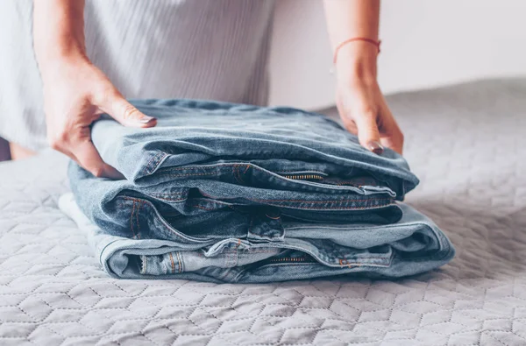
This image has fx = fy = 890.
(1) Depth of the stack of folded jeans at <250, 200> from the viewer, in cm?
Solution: Roughly 89.7 cm from the viewpoint.
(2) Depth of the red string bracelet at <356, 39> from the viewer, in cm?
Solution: Roughly 120.6 cm from the viewpoint.
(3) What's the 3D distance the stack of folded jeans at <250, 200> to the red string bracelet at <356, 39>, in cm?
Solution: About 39.8 cm.
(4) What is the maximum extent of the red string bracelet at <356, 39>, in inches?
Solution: Somewhere around 2.5 in.
